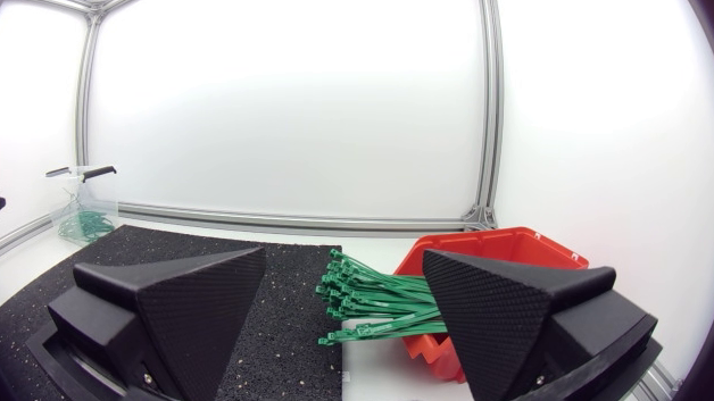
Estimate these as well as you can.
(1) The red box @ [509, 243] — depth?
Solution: 34 centimeters
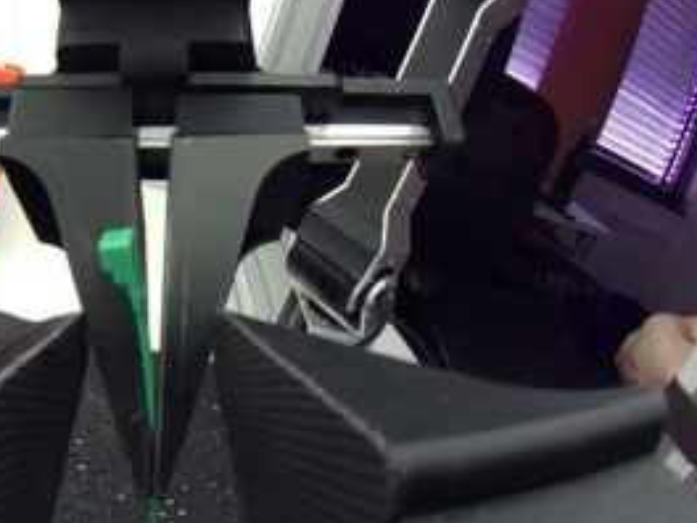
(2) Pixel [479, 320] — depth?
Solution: 130 centimeters
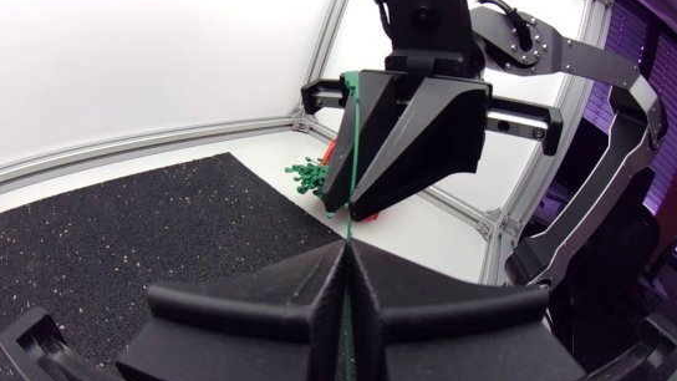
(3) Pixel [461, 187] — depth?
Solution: 74 centimeters
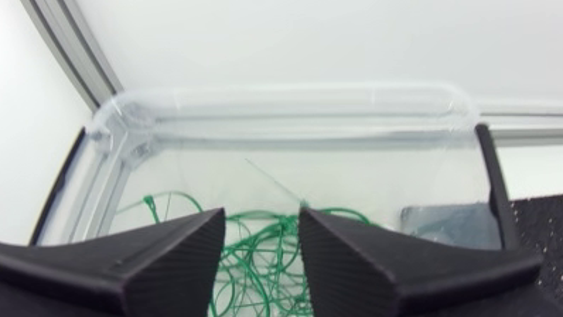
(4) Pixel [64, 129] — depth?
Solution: 33 centimeters
